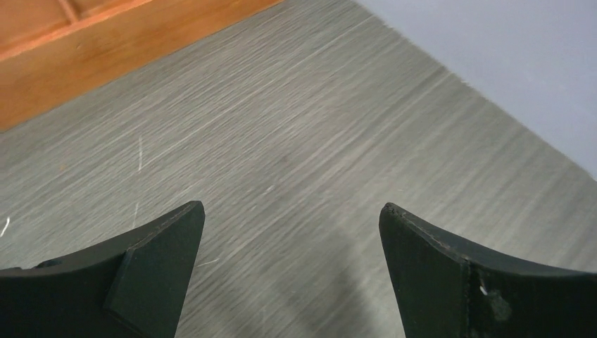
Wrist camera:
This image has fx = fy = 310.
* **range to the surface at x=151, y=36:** 23.8 cm
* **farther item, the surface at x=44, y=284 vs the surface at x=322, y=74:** the surface at x=322, y=74
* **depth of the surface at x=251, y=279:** 18.2 cm
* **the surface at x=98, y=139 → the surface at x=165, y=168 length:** 5.9 cm
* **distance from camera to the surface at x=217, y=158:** 21.6 cm
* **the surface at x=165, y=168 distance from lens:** 21.3 cm
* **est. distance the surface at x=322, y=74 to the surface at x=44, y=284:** 23.1 cm
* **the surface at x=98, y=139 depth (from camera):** 22.2 cm
